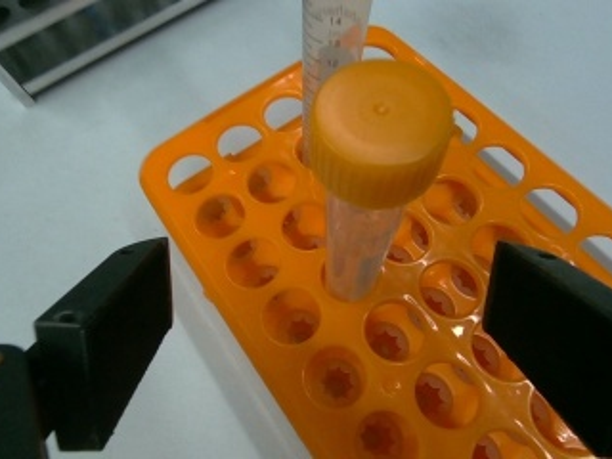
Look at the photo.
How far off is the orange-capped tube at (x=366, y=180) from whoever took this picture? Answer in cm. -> 5.9cm.
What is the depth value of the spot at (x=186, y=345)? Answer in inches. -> 7.0in.
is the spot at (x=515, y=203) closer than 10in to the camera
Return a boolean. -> True
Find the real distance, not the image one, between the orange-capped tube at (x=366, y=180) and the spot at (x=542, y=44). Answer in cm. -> 24.0cm.
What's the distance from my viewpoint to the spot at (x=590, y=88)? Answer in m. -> 0.224m.
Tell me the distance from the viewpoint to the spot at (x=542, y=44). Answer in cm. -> 23.9cm.
